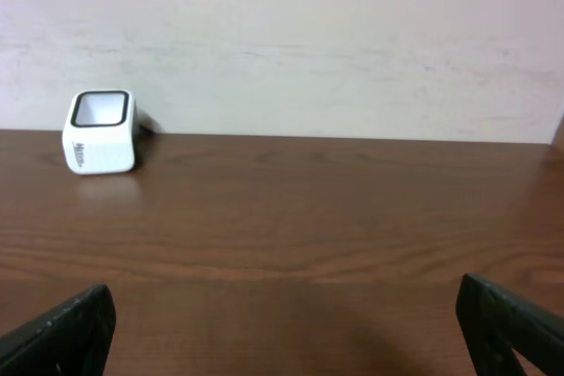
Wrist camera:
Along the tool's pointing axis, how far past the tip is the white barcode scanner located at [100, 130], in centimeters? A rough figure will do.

Still 37 centimeters.

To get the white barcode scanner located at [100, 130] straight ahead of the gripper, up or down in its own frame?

Move the gripper down.

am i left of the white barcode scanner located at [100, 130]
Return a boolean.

false

